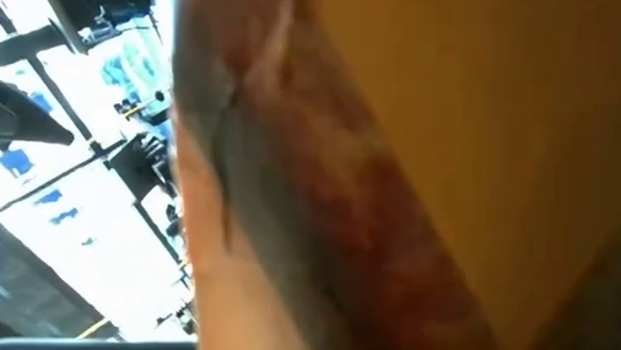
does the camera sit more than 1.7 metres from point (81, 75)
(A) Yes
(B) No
(A)

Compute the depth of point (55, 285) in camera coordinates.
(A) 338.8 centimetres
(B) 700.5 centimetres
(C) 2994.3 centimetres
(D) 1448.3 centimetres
(A)

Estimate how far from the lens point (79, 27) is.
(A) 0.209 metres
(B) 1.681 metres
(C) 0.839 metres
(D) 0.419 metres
(C)

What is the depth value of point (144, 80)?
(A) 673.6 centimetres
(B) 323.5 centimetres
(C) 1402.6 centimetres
(B)

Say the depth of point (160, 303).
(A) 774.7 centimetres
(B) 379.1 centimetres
(B)

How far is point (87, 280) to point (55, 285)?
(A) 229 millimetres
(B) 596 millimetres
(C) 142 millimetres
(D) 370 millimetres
(A)

